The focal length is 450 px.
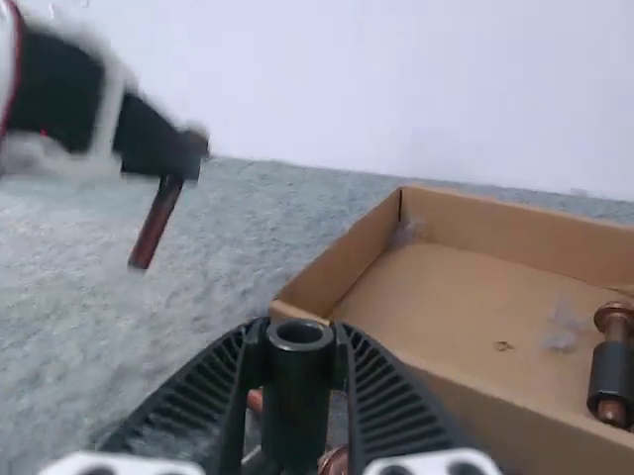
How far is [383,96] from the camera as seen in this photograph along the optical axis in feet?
1.262

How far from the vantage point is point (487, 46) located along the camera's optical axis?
33.2 centimetres

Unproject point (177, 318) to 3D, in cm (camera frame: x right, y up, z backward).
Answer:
(-7.9, -4.9, -26.1)

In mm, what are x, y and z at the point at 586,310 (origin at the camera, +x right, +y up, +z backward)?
(146, -41, -240)

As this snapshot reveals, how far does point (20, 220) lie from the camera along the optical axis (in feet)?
1.304

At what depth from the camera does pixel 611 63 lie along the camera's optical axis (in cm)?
31.6

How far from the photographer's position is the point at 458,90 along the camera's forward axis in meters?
0.357

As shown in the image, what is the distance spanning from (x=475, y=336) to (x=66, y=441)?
19.8 centimetres

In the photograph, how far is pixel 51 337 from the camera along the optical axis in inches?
10.13

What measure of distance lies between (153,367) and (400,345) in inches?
5.01

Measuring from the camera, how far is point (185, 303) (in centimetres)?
27.2

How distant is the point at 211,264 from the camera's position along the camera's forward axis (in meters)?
0.305

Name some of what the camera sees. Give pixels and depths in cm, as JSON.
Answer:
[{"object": "black sleeve", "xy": [295, 380], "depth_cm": 11.5}]

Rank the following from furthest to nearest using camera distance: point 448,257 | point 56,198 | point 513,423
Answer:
point 56,198, point 448,257, point 513,423

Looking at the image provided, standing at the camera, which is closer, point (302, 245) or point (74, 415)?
point (74, 415)

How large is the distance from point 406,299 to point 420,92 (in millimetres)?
194

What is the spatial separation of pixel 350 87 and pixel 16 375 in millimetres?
318

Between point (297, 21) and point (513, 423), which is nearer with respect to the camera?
point (513, 423)
